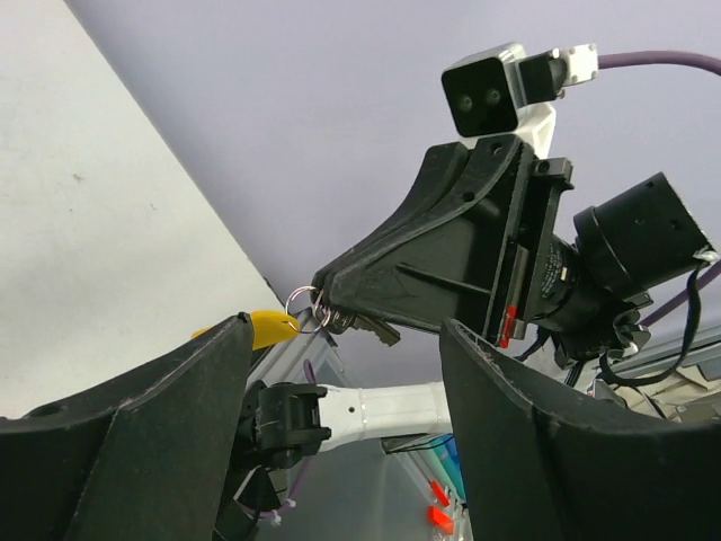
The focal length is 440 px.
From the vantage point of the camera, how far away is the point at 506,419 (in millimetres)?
81

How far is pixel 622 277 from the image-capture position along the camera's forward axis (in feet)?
0.84

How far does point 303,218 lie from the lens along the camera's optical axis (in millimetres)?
743

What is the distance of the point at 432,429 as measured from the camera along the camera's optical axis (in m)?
0.51

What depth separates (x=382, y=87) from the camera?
2.058 ft

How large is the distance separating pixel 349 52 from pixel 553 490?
25.98 inches

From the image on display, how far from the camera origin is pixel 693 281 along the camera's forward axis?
9.96 inches

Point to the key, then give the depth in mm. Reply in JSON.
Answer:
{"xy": [371, 327], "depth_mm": 183}

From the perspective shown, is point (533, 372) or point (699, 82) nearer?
point (533, 372)

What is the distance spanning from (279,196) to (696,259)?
1.985 ft

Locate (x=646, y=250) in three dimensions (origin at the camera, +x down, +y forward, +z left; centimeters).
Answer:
(-1.4, 24.5, -16.1)

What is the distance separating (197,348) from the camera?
11.1cm

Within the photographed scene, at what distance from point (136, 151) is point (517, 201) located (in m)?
0.61

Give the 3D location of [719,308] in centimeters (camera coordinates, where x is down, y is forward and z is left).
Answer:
(4.5, 59.8, -49.4)

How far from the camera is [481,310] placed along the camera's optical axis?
199mm

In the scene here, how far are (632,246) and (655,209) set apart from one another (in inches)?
0.90

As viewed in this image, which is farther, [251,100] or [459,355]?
[251,100]
